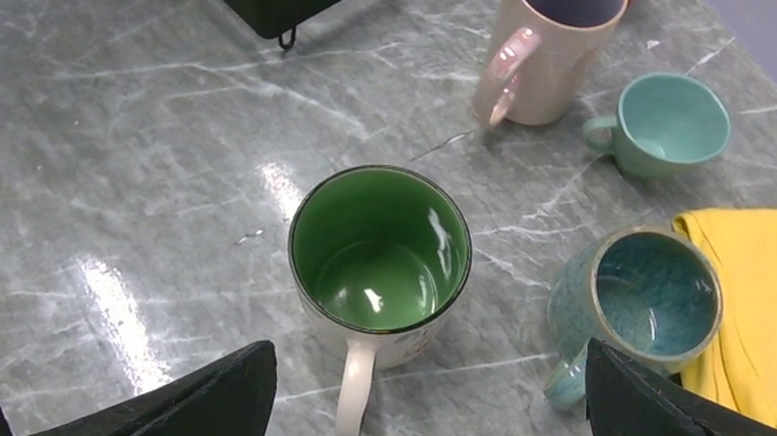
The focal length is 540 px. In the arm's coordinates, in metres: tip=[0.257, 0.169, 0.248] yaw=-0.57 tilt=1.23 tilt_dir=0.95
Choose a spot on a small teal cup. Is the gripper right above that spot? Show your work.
Small teal cup: pixel (668, 128)
Spot straight below the gripper: (392, 431)
Offset right in the picture: about 0.226 m
Offset up in the picture: about 0.254 m
Picture right, in the arm's axes = (cos(yaw), sin(yaw)) = (cos(-0.57), sin(-0.57)) = (0.842, -0.540)
Picture up, in the arm's axes = (-sin(yaw), cos(yaw)) = (0.540, 0.842)
Move = offset right * picture right + offset up * picture up = 0.226 * (0.842, -0.540) + 0.254 * (0.540, 0.842) = (0.327, 0.092) m
New position = tip + move = (0.257, 0.169) + (0.327, 0.092) = (0.584, 0.261) m
Length of the move = sqrt(0.327^2 + 0.092^2) = 0.340 m
Lined up (within 0.02 m)? 0.340 >= 0.02, so no
